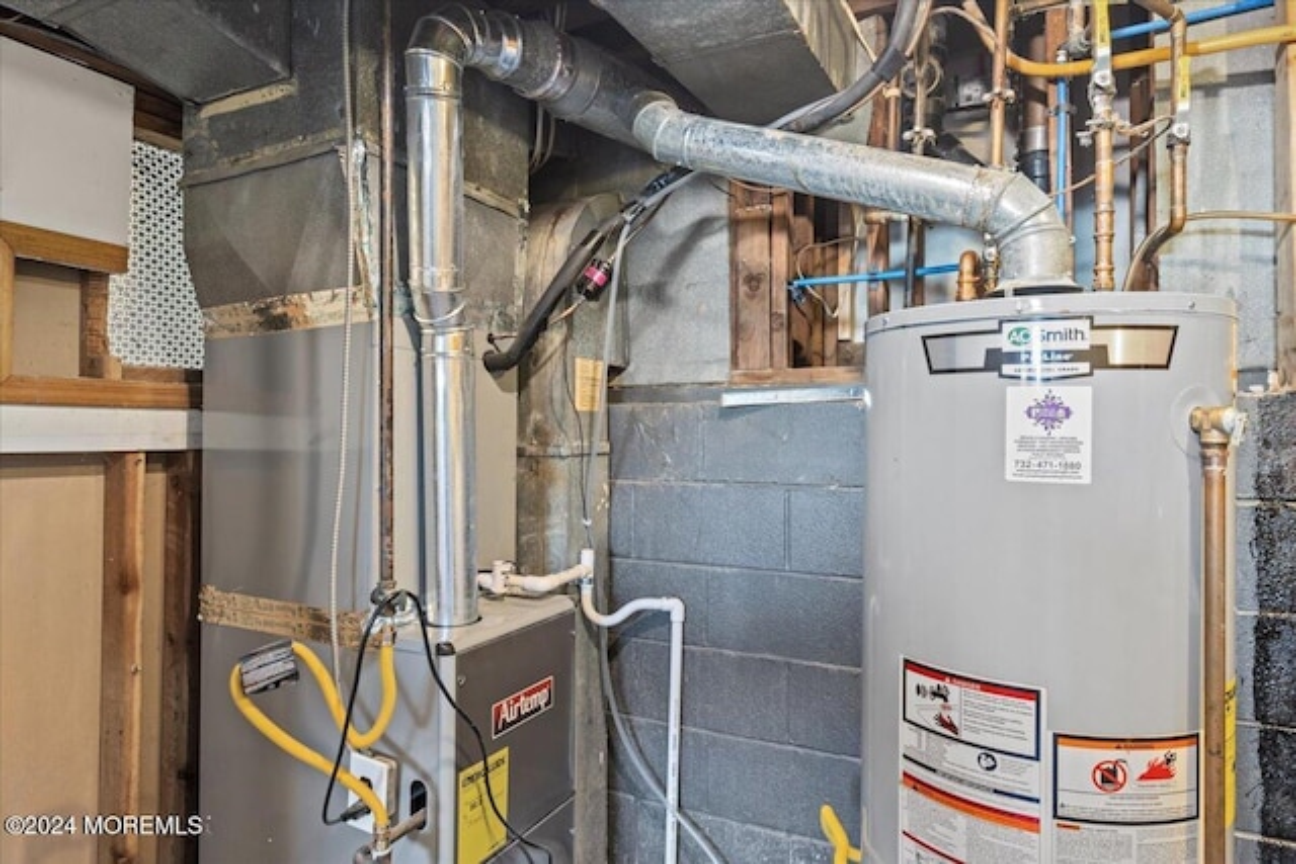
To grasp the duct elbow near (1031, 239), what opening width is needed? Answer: 11 centimetres
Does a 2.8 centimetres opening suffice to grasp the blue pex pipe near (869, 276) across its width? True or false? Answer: True
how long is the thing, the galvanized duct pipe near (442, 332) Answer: 96 centimetres
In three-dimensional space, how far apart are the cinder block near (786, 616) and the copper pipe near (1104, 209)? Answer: 95 centimetres
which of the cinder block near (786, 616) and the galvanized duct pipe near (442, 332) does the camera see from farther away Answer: The cinder block
